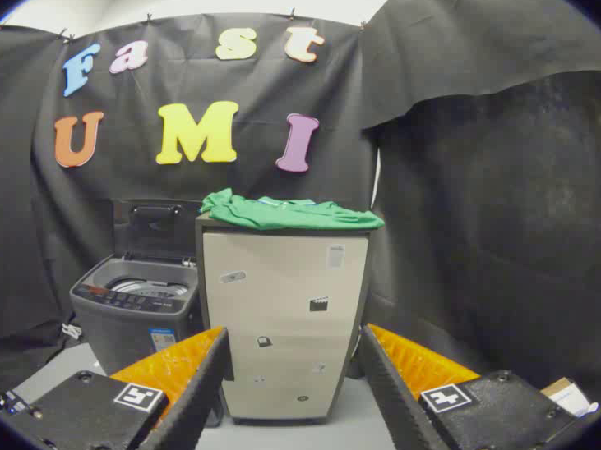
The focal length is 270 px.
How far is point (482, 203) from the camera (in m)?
0.573
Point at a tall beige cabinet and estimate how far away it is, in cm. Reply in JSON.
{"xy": [286, 323], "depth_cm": 58.0}
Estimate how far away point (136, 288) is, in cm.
71.4
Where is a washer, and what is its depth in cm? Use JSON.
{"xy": [136, 310], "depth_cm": 50.8}
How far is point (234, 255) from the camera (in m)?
0.520
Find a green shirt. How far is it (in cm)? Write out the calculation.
Pixel: (288, 212)
Edge pixels: (201, 204), (381, 227)
Size in pixels = sqrt((381 - 201)**2 + (227 - 204)**2) = 181 px
True size ~ 40.3 cm
Distance = focal length * true size / size in pixels = 270 * 40.3 / 181 = 60.1 cm
